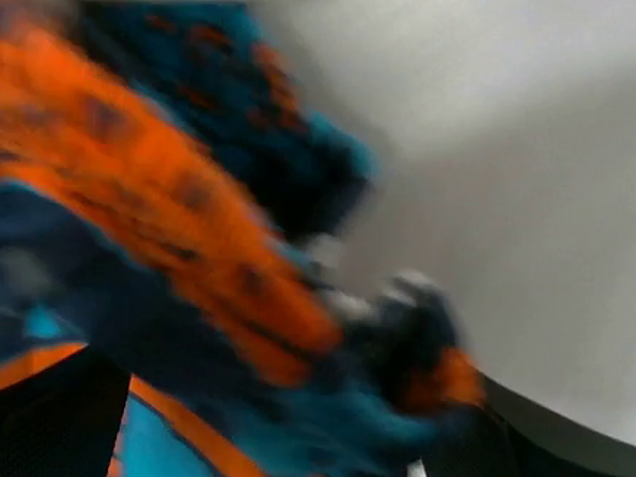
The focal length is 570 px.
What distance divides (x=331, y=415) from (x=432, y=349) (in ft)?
0.07

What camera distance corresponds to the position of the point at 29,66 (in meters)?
0.09

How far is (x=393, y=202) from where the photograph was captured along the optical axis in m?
0.13

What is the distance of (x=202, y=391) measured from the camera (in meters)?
0.10

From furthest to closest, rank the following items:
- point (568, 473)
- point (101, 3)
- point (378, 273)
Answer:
point (378, 273)
point (101, 3)
point (568, 473)

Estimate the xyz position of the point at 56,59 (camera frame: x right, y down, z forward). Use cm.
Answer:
(-3.9, -2.7, 8.5)

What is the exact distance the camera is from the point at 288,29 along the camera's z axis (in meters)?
0.11

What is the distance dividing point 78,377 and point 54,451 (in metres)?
0.02

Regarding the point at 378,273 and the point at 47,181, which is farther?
the point at 378,273

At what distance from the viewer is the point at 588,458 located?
7.2 centimetres

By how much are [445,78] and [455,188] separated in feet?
0.08

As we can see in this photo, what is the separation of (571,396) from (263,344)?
0.317 ft

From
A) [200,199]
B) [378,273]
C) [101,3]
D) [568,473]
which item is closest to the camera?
[568,473]

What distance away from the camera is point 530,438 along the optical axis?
3.21 inches

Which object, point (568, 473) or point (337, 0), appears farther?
point (337, 0)

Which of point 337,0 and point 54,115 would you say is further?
point 337,0

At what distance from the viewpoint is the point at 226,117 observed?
0.382 feet

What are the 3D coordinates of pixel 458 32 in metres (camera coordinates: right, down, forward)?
(0.026, -0.037, 0.108)

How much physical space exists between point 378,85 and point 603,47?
4.0 centimetres

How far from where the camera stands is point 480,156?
11.9cm

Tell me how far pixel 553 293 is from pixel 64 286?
0.342ft

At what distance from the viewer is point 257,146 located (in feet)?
0.39

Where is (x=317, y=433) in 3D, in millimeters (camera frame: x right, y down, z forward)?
(0, 34, 96)
